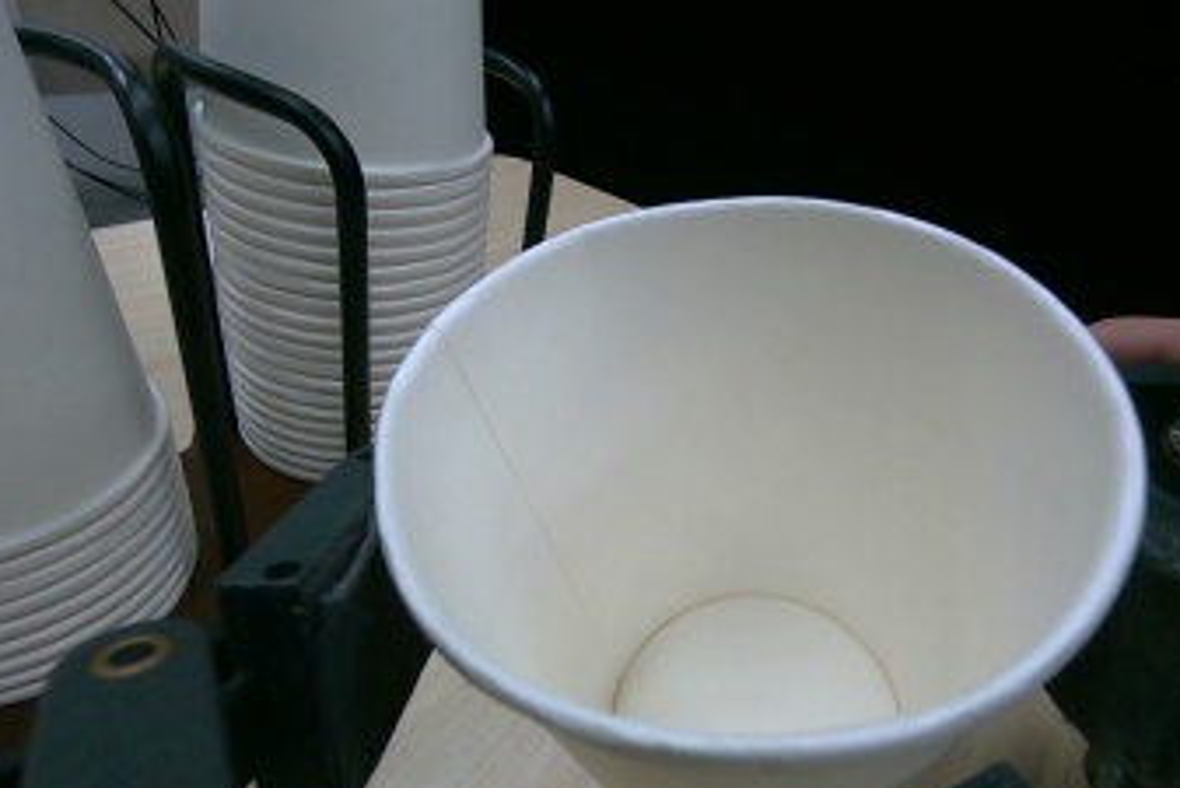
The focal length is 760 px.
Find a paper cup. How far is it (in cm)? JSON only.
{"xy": [754, 527], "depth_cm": 12.5}
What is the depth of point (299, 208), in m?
0.179
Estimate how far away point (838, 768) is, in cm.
5.3
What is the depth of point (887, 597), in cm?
11.1
